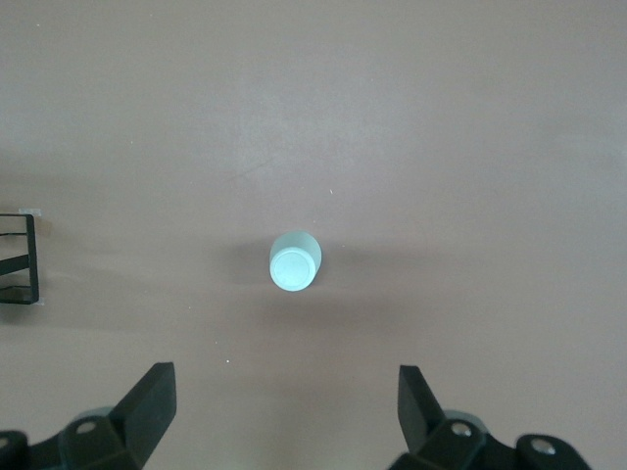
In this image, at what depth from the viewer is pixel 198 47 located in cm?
50.8

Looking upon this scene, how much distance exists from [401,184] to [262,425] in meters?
0.425

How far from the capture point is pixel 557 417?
1.934 ft

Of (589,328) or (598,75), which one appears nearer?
(598,75)

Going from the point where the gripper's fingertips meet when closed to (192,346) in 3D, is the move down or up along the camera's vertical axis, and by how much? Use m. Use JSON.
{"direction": "down", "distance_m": 0.106}

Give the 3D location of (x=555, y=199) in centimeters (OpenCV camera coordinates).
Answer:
(34.4, -5.4, 54.0)

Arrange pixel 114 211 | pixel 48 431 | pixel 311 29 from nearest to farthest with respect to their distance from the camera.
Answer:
pixel 311 29
pixel 114 211
pixel 48 431

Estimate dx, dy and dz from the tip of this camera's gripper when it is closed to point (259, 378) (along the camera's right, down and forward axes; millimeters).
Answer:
(-76, 157, 414)

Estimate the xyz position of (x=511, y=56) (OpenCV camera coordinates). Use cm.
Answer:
(26.7, -24.6, 51.1)

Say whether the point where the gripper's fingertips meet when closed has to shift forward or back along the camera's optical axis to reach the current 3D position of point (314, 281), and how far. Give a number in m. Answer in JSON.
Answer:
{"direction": "forward", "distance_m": 0.392}

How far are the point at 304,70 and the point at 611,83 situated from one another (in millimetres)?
423

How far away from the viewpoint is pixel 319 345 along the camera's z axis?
0.570 m

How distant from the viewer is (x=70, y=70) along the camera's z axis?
0.511 m

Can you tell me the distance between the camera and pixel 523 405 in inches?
23.10

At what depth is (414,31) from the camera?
50.6cm

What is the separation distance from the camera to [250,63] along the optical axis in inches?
20.12

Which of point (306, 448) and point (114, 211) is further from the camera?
point (306, 448)

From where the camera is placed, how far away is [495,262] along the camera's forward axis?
55.3cm

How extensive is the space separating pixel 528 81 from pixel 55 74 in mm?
647

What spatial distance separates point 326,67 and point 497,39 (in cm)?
23.4

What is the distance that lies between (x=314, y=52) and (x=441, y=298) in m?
0.392

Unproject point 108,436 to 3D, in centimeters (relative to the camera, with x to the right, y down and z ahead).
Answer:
(-5.8, 5.6, 10.5)

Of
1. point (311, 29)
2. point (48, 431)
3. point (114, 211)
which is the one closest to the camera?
point (311, 29)

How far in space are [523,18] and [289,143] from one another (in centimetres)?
35.7

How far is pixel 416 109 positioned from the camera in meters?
0.521

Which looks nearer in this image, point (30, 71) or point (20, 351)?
point (30, 71)

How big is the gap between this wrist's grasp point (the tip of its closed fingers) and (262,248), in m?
0.393
